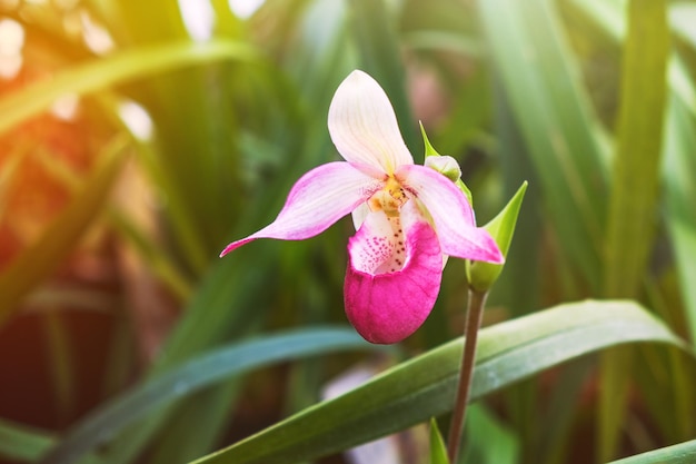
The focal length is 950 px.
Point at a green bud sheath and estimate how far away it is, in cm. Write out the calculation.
Position in the image: (501, 238)
Edges: (475, 290), (525, 180)
Apparent size = √((525 − 475)² + (290 − 180)²) = 121 px
Physical size ≈ 2.6 cm
Distance from the camera = focal length × physical size ÷ apparent size = 950 × 2.6 ÷ 121 = 20.4 cm
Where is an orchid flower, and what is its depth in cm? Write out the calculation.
Position in the image: (380, 215)
Edges: (336, 90), (420, 324)
Apparent size = √((420 − 336)² + (324 − 90)²) = 249 px
Physical size ≈ 5.3 cm
Distance from the camera = focal length × physical size ÷ apparent size = 950 × 5.3 ÷ 249 = 20.2 cm
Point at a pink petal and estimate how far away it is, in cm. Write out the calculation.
Position in the image: (317, 203)
Edges: (220, 256), (366, 175)
Apparent size = √((366 − 220)² + (256 − 175)²) = 167 px
Physical size ≈ 3.6 cm
Distance from the camera = focal length × physical size ÷ apparent size = 950 × 3.6 ÷ 167 = 20.5 cm
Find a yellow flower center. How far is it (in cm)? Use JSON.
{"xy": [389, 198], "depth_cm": 21.6}
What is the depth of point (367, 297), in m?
0.20
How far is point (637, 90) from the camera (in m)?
0.32
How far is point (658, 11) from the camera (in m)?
0.31
